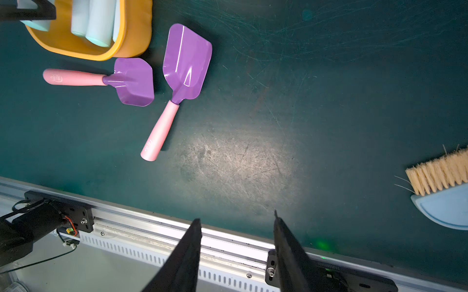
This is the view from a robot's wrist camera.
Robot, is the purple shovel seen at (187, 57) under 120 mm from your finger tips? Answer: nope
